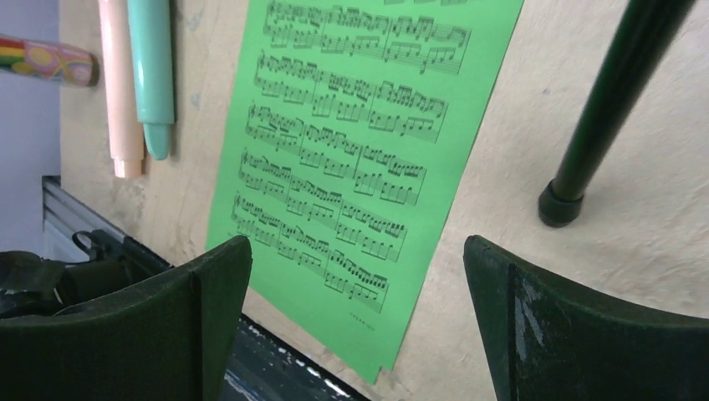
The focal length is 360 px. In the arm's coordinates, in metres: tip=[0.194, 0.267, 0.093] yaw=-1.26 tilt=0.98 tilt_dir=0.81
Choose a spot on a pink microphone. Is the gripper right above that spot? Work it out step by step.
Pink microphone: pixel (117, 83)
Going straight down, the gripper lands at: (440, 222)
Error right in the image ≈ -0.322 m
Error up in the image ≈ 0.119 m
Image right, in the arm's axes = (cos(yaw), sin(yaw)) = (cos(-1.26), sin(-1.26)) = (0.306, -0.952)
Image up, in the arm's axes = (-sin(yaw), cos(yaw)) = (0.952, 0.306)
Move = error right × image right + error up × image up = -0.322 × (0.306, -0.952) + 0.119 × (0.952, 0.306) = (0.015, 0.343) m
New position = tip + move = (0.194, 0.267) + (0.015, 0.343) = (0.209, 0.610) m
Length of the move = √(0.015² + 0.343²) = 0.343 m
Lined up (within 0.02 m)? 0.343 ≥ 0.02, so no
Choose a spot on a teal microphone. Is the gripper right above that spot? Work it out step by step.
Teal microphone: pixel (150, 67)
Going straight down, the gripper lands at: (440, 222)
Error right in the image ≈ -0.269 m
Error up in the image ≈ 0.127 m
Image right, in the arm's axes = (cos(yaw), sin(yaw)) = (cos(-1.26), sin(-1.26)) = (0.306, -0.952)
Image up, in the arm's axes = (-sin(yaw), cos(yaw)) = (0.952, 0.306)
Move = error right × image right + error up × image up = -0.269 × (0.306, -0.952) + 0.127 × (0.952, 0.306) = (0.039, 0.295) m
New position = tip + move = (0.194, 0.267) + (0.039, 0.295) = (0.233, 0.562) m
Length of the move = √(0.039² + 0.295²) = 0.298 m
Lined up (within 0.02 m)? 0.298 ≥ 0.02, so no
